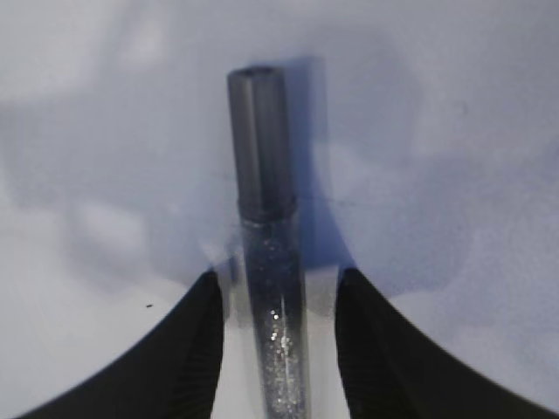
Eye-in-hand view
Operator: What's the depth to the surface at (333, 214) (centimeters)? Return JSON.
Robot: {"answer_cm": 11.1}
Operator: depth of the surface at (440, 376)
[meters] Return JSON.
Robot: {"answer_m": 0.070}
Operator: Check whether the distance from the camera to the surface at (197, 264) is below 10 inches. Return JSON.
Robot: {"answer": true}
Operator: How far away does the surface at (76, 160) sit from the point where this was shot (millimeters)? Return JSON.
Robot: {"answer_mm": 108}
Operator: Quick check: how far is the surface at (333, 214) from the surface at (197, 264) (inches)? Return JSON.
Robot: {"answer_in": 1.6}
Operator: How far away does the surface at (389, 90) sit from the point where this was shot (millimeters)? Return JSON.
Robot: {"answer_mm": 96}
